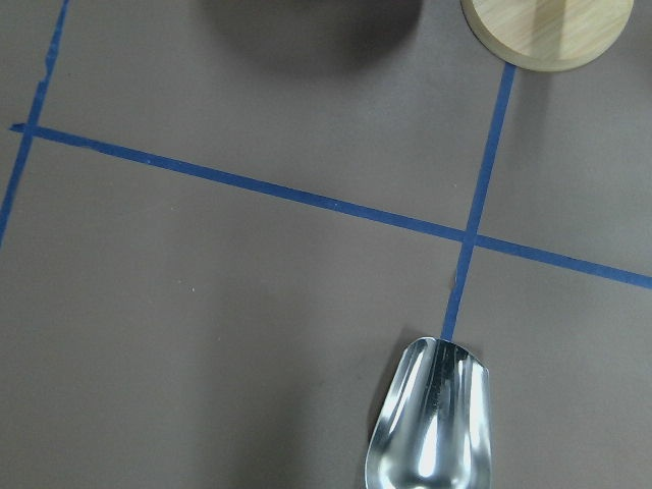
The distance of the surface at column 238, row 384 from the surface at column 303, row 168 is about 19.4 centimeters.
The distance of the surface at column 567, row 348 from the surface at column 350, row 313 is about 18.6 centimeters.
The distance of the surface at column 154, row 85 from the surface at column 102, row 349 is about 23.7 centimeters.
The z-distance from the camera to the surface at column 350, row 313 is 40.4 centimeters.
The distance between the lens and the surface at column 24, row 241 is 41.3 centimeters.
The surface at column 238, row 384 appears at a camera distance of 40.2 centimeters.
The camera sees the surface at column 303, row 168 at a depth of 41.3 centimeters.
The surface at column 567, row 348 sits 39.9 centimeters from the camera.
